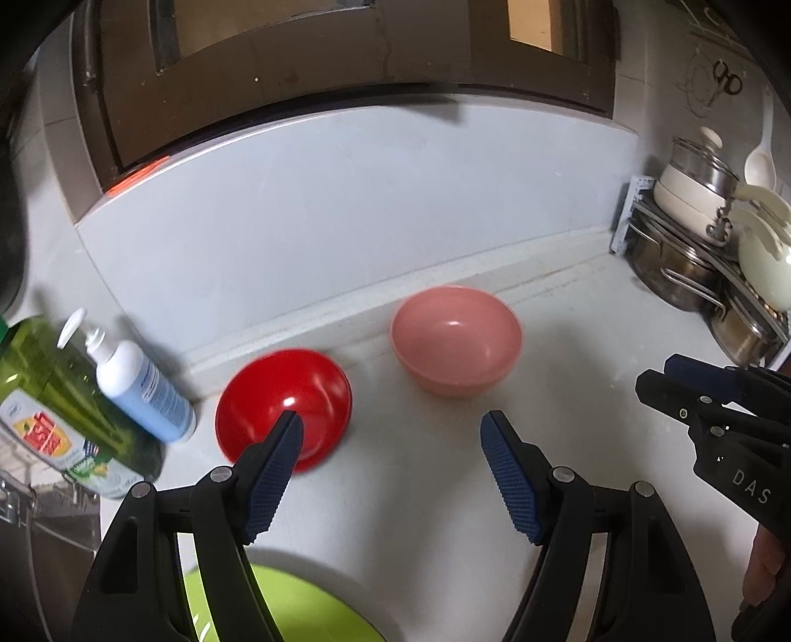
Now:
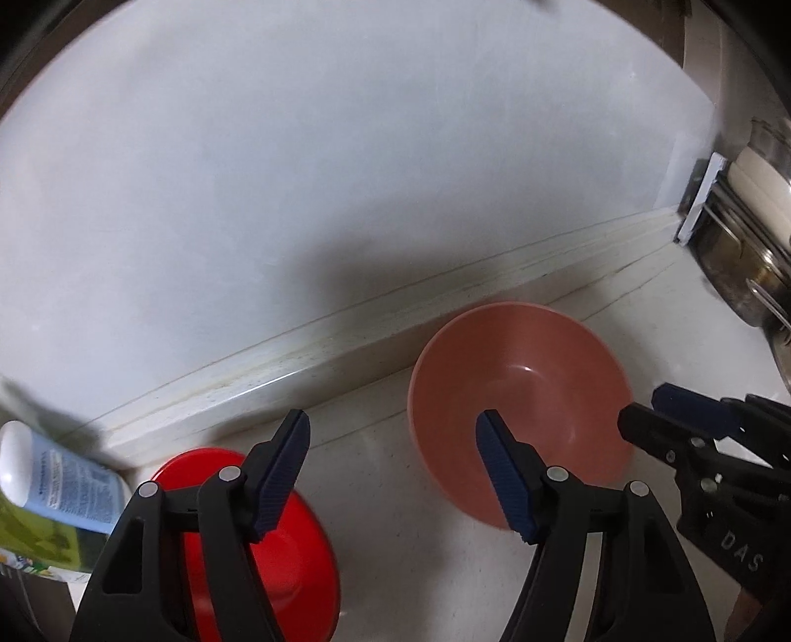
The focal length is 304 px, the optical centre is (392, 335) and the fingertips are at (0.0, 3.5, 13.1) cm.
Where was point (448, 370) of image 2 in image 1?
[414, 319]
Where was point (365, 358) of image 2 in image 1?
[369, 317]
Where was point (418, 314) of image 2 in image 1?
[401, 292]
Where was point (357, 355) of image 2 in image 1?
[364, 315]
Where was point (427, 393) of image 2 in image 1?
[402, 337]
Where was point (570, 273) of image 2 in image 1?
[514, 271]
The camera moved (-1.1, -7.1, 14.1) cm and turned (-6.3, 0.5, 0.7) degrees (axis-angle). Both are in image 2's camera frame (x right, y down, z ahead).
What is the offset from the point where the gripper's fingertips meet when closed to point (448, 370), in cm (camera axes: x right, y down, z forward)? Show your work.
Match in image 1: (414, 319)
Lens distortion: small
Corrected for the turn = (414, 319) rotated by (6.3, -0.5, -0.7) degrees = (411, 285)
Parallax in y = 285 - 370 = -85 px
Pixels from centre = 285 - 335 = -50 px
Depth = (focal length * move down - pixels from centre * move ahead) / parallax = (304 * (-7.1) - (-50) * 14.1) / (-85) = (-2158.4 - (-705)) / (-85) = -1453.4 / (-85) = 17.1 cm
Right of the camera = (x - centre x) * depth / focal length = (448 - 392) * 17.1 / 304 = 3.2 cm
Down from the camera = (y - centre y) * depth / focal length = (370 - 335) * 17.1 / 304 = 2.0 cm
Offset = (right, down, depth) - fingertips = (3.2, 2.0, 17.1) - (0.0, 3.5, 13.1) = (3.2, -1.5, 4.0) cm
Is that point where the fingertips would close? no
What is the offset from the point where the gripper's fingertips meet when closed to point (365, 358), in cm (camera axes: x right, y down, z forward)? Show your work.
Match in image 1: (369, 317)
Lens distortion: small
Corrected for the turn = (369, 317) rotated by (6.3, -0.5, -0.7) degrees = (366, 283)
Parallax in y = 283 - 358 = -75 px
Pixels from centre = 283 - 335 = -52 px
Depth = (focal length * move down - pixels from centre * move ahead) / parallax = (304 * (-7.1) - (-52) * 14.1) / (-75) = (-2158.4 - (-733.2)) / (-75) = -1425.2 / (-75) = 19.0 cm
Right of the camera = (x - centre x) * depth / focal length = (365 - 392) * 19.0 / 304 = -1.7 cm
Down from the camera = (y - centre y) * depth / focal length = (358 - 335) * 19.0 / 304 = 1.4 cm
Offset = (right, down, depth) - fingertips = (-1.7, 1.4, 19.0) - (0.0, 3.5, 13.1) = (-1.7, -2.1, 5.9) cm
Is that point where the fingertips would close? no
